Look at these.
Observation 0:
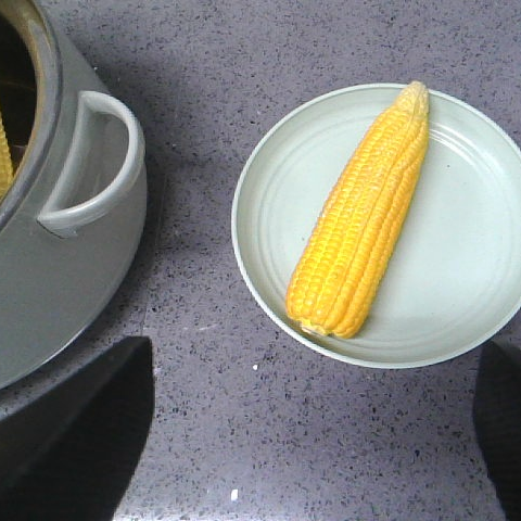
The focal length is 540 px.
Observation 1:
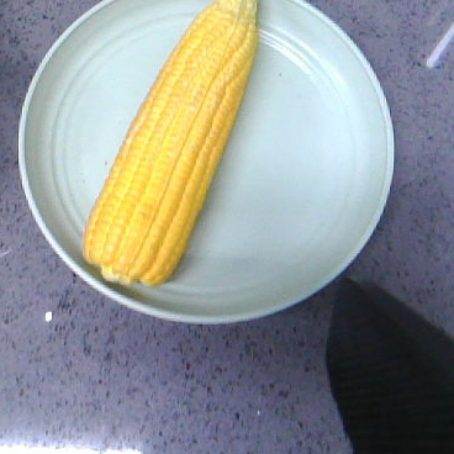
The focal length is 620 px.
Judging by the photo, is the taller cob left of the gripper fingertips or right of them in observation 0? right
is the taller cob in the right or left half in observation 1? left
